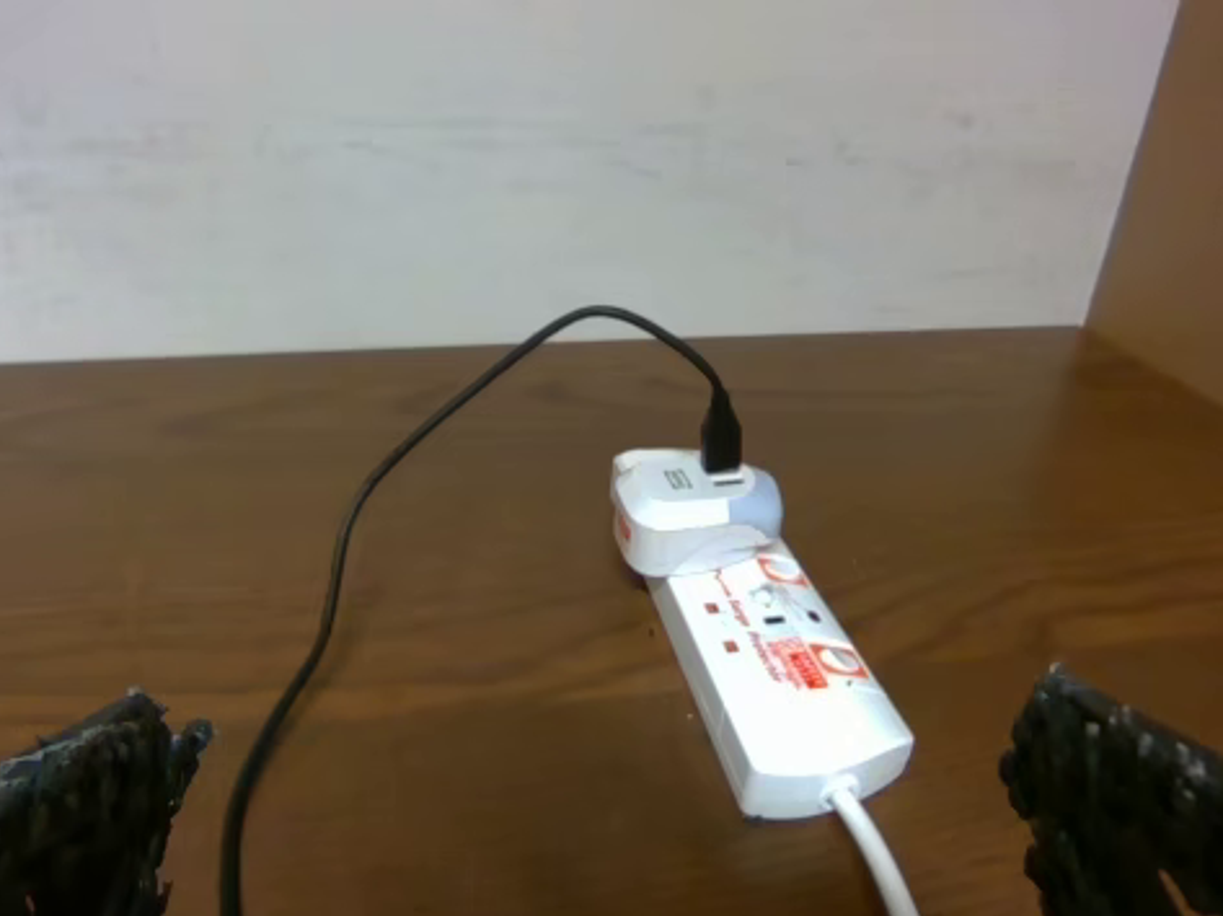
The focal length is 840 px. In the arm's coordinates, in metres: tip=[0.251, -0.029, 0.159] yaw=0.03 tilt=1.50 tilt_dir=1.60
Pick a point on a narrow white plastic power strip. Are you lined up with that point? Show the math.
Narrow white plastic power strip: at (813, 736)
Spot straight below the gripper: below the picture
Gap right in the picture: about 0.085 m
Gap up in the picture: about 0.141 m
Picture right, in the arm's axes = (cos(yaw), sin(yaw)) = (cos(0.03), sin(0.03)) = (1.000, 0.030)
Picture up, in the arm's axes = (-sin(yaw), cos(yaw)) = (-0.030, 1.000)
Move = gap right * picture right + gap up * picture up = 0.085 * (1.000, 0.030) + 0.141 * (-0.030, 1.000) = (0.081, 0.144) m
Goal = tip + move = (0.251, -0.029) + (0.081, 0.144) = (0.332, 0.115) m
Distance to move = sqrt(0.081^2 + 0.144^2) = 0.165 m
Lined up (within 0.02 m)? 0.165 >= 0.02, so no
